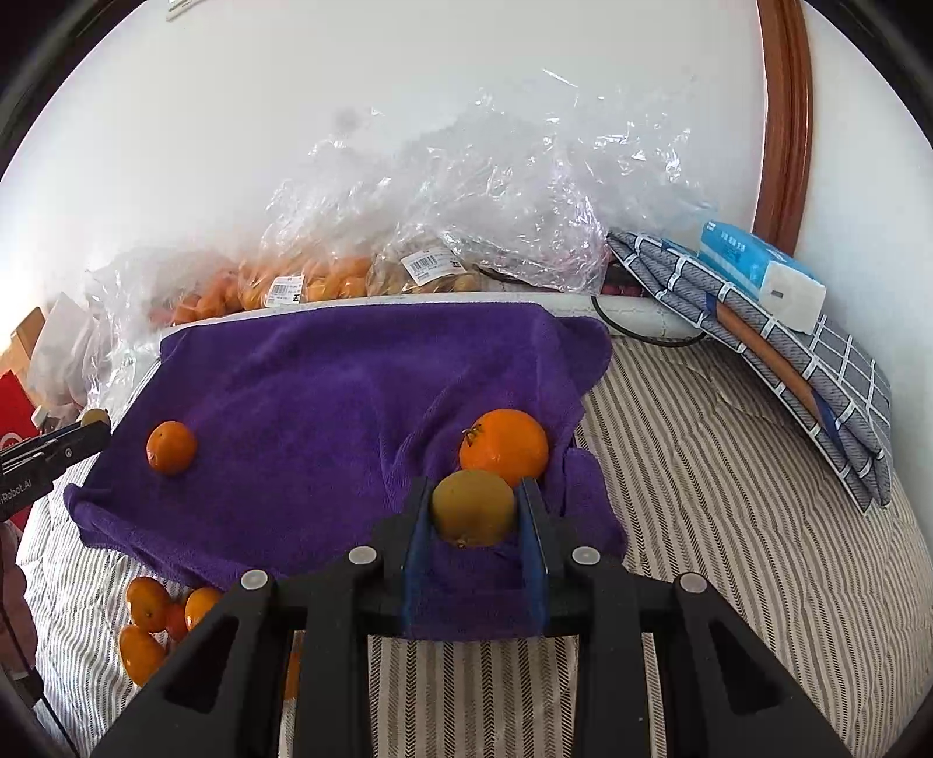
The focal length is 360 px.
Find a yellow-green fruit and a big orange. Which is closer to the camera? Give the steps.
Yellow-green fruit: at (473, 507), depth ≈ 10.3 cm
Big orange: at (507, 446), depth ≈ 15.8 cm
Comparison: 10.3 < 15.8
Closer to the camera: yellow-green fruit
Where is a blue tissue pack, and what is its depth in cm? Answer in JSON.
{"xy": [759, 271], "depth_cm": 22.6}
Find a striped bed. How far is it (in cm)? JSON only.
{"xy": [730, 526], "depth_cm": 15.4}
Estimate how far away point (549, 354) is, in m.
0.213
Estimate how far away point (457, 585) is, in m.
0.141
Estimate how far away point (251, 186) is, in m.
0.322
